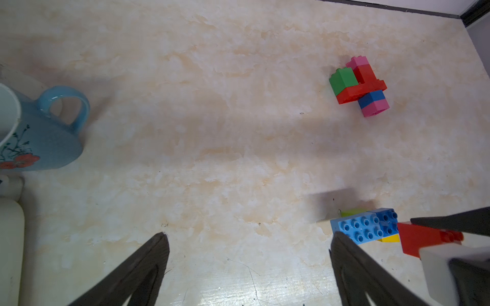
Q1. To start with the leftmost of the two items in the image, which should the arm pick up, the blue floral ceramic mug or the blue lego brick at <375, 96>?
A1. the blue floral ceramic mug

Q2. If depth keying removed only the more distant of the blue floral ceramic mug and the blue lego brick at <375, 96>, would the blue lego brick at <375, 96> disappear from the picture?
A2. yes

Q3. If the blue floral ceramic mug were pushed a little toward the left edge of the frame, would it get farther from the centre?
A3. yes

Q4. Reading the photo as a north-up map, which of the blue floral ceramic mug or the blue lego brick at <375, 96> would you reach first when walking in from its northern edge?
A4. the blue lego brick

Q5. Would a depth camera at this viewpoint give the blue floral ceramic mug a greater depth reading than the blue lego brick at <375, 96>?
A5. no

